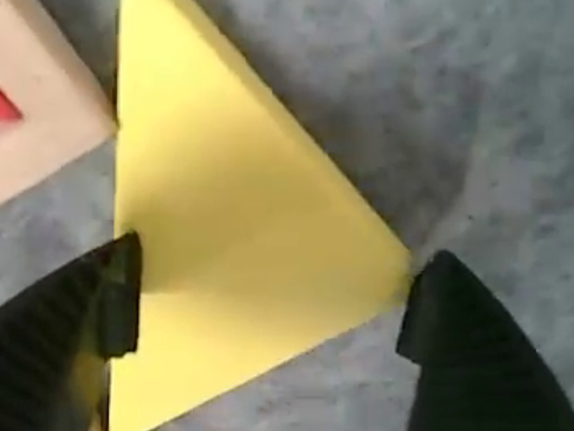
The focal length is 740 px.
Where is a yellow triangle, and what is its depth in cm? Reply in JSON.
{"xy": [268, 255], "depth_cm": 11.3}
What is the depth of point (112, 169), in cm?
12.0
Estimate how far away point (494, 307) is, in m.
0.10
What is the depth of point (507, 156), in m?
0.11
